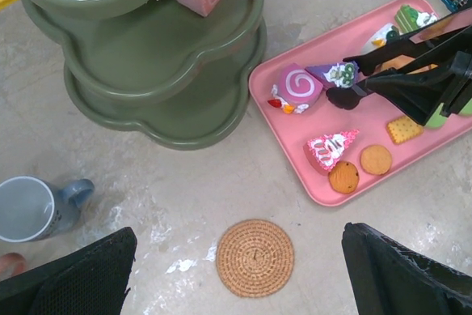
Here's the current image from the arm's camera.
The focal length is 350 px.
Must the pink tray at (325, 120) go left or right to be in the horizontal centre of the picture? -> left
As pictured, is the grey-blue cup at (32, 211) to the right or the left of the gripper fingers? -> left
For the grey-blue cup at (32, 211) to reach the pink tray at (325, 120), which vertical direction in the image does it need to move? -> up
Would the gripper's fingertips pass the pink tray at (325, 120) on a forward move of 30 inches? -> yes
